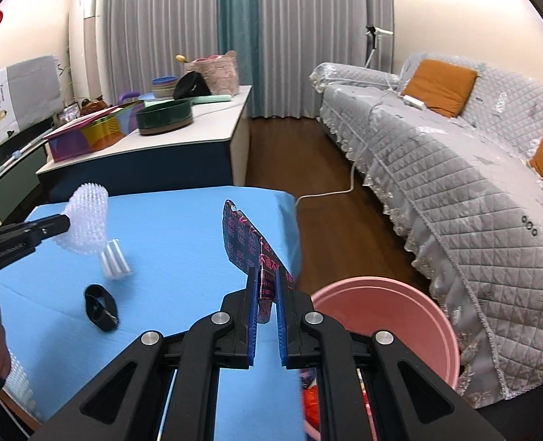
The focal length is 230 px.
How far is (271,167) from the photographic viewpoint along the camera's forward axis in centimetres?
123.6

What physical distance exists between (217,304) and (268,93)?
212.7 cm

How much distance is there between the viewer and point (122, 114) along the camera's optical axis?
1.432 ft

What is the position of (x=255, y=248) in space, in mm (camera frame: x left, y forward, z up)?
(9, 138, -17)

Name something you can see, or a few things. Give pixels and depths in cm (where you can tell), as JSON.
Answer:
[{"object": "pink bin", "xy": [396, 310], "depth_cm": 30.3}, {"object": "black band", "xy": [101, 306]}]

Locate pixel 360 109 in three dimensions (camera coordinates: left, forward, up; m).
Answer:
(-0.414, 0.908, 0.509)

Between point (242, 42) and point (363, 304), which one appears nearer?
point (363, 304)

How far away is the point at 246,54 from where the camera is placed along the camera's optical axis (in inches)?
64.26

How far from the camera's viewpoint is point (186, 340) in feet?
0.213

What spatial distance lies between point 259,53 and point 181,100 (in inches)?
66.77

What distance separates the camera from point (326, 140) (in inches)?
62.64

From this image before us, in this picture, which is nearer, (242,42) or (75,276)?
(75,276)

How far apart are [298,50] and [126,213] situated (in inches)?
81.78

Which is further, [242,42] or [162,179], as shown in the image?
[242,42]

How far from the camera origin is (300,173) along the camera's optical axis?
117.8cm

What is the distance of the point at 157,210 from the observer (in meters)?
0.379

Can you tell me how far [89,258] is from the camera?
0.925 feet

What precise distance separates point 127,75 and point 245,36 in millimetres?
1234
